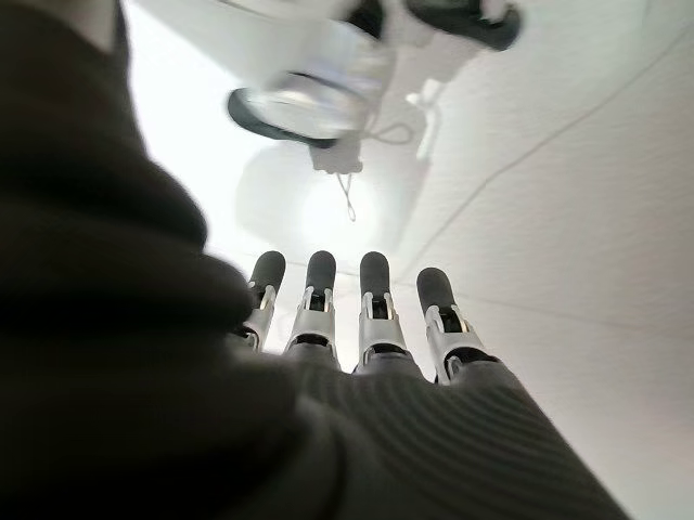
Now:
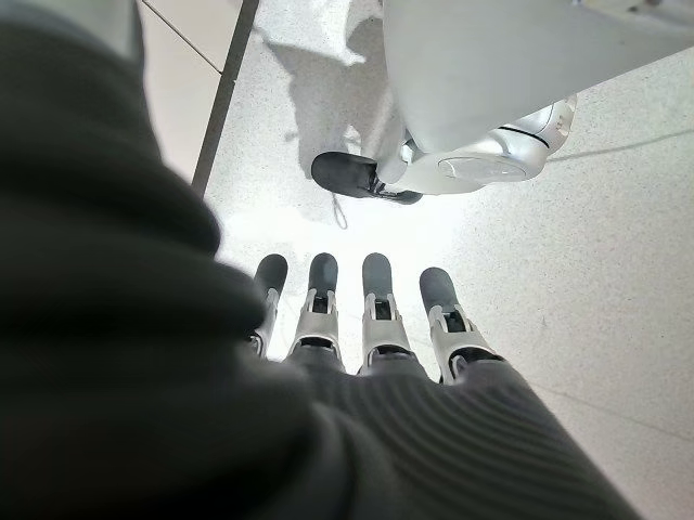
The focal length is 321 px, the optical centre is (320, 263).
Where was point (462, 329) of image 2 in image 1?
on the gripper
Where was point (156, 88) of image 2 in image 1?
out of view
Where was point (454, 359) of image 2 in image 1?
on the gripper
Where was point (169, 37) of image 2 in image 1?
out of view
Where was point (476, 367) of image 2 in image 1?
on the gripper
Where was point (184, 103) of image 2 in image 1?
out of view
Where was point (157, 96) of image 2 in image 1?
out of view
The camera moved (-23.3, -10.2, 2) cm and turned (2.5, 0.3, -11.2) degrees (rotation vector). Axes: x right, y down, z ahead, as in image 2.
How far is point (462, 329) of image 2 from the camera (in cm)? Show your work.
In image 1: it moves with the camera, so can't triangulate
Depth by eye ≈ 9.2 cm
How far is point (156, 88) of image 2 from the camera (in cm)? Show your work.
In image 1: out of view, so can't triangulate
Depth by eye ≈ 32.9 cm
